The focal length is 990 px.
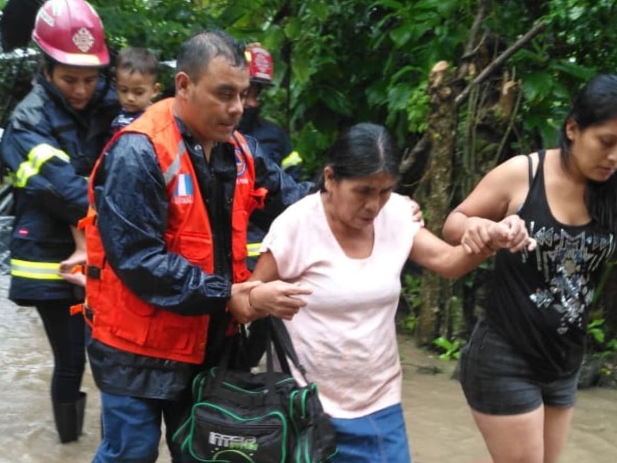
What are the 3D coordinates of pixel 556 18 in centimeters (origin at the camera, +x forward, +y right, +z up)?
(546, 137, 117)

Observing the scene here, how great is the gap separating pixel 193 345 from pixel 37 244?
140 cm

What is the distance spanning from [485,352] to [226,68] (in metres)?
1.25

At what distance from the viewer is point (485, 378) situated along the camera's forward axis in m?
3.20

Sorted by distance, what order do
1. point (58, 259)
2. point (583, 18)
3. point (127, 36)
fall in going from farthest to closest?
point (127, 36) → point (583, 18) → point (58, 259)

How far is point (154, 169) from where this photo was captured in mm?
2693

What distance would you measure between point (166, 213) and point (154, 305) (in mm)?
254

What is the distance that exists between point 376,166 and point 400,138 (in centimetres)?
384

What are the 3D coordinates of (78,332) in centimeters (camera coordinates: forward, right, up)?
(413, -97, -42)

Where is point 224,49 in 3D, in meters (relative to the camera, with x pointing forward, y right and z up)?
(2.78, -0.24, 0.51)

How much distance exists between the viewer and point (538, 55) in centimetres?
562

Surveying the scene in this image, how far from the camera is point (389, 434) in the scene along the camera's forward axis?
286cm

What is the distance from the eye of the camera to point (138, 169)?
8.76 ft

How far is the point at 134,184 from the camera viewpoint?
8.75 ft

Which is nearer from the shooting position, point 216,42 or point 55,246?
point 216,42

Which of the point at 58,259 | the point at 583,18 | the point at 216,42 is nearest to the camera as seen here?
the point at 216,42

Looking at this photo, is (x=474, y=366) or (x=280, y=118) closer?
(x=474, y=366)

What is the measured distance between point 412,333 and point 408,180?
3.61ft

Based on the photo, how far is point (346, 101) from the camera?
6.74m

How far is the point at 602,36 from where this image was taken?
5.58 metres

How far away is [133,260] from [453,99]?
350cm

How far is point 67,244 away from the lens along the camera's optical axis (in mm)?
4041

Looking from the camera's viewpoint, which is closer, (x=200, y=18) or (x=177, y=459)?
(x=177, y=459)
